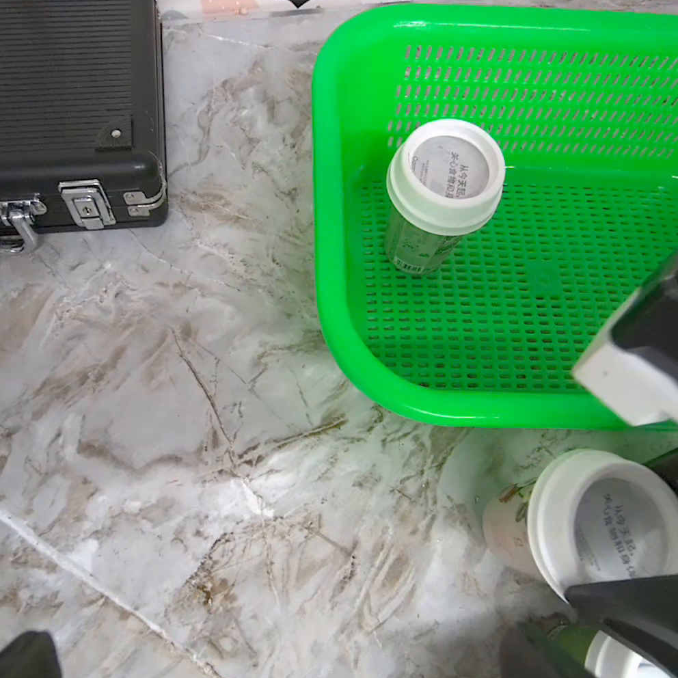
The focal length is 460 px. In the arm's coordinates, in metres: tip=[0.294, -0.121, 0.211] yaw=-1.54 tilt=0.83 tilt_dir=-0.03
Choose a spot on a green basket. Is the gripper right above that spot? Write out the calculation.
Green basket: at (327, 247)
Spot straight below the gripper: (255, 596)
Offset right in the picture ≈ 0.034 m
Offset up in the picture ≈ 0.162 m
Picture right, in the arm's axes = (cos(yaw), sin(yaw)) = (cos(-1.54), sin(-1.54)) = (0.031, -1.000)
Picture up, in the arm's axes = (-sin(yaw), cos(yaw)) = (1.000, 0.031)
Move = offset right × picture right + offset up × picture up = 0.034 × (0.031, -1.000) + 0.162 × (1.000, 0.031) = (0.163, -0.029) m
Goal = tip + move = (0.294, -0.121) + (0.163, -0.029) = (0.457, -0.150) m
Length of the move = √(0.163² + (-0.029)²) = 0.166 m
Lined up (within 0.02 m)? 0.166 ≥ 0.02, so no
